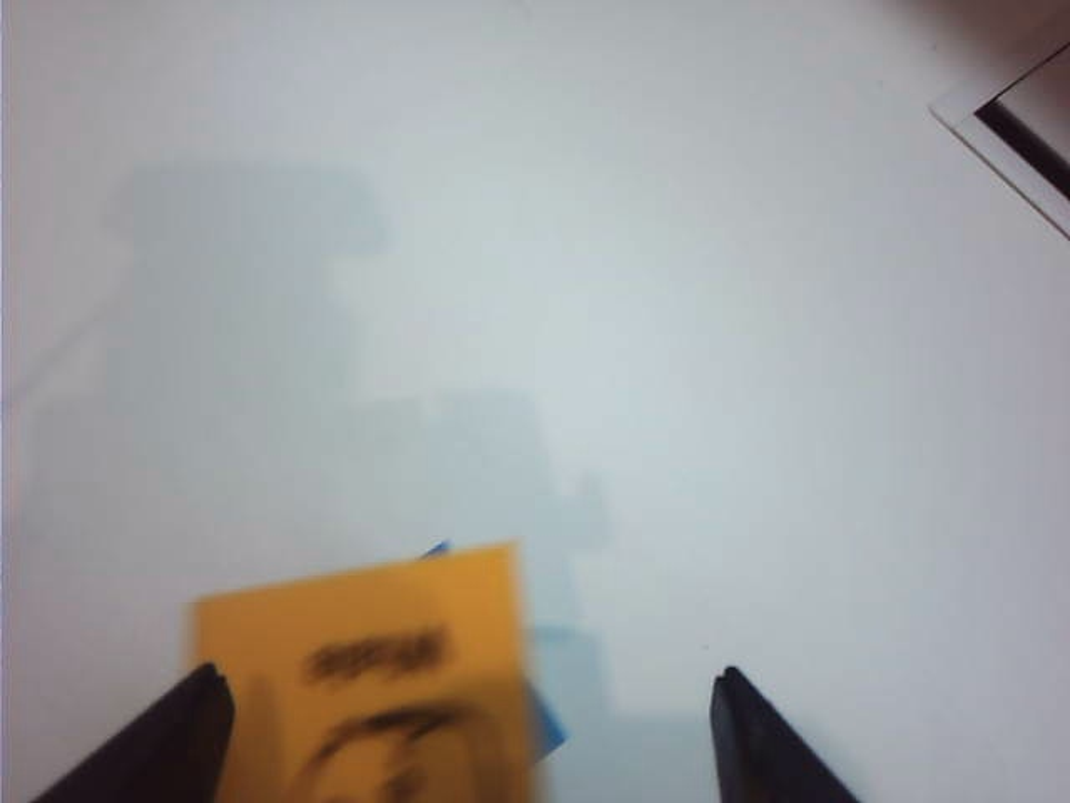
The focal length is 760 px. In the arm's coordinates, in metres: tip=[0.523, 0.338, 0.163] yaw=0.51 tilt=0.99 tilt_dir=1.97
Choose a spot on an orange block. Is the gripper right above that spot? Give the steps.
Orange block: pixel (377, 678)
Where the gripper would land: (462, 703)
Error right in the picture ≈ -0.013 m
Error up in the picture ≈ 0.003 m
Picture right, in the arm's axes = (cos(yaw), sin(yaw)) = (cos(0.51), sin(0.51)) = (0.873, 0.488)
Picture up, in the arm's axes = (-sin(yaw), cos(yaw)) = (-0.488, 0.873)
Move = error right · picture right + error up · picture up = -0.013 · (0.873, 0.488) + 0.003 · (-0.488, 0.873) = (-0.013, -0.004) m
New position = tip + move = (0.523, 0.338) + (-0.013, -0.004) = (0.510, 0.334) m
Length of the move = √((-0.013)² + (-0.004)²) = 0.014 m
Lined up (within 0.02 m)? 0.014 < 0.02, so yes
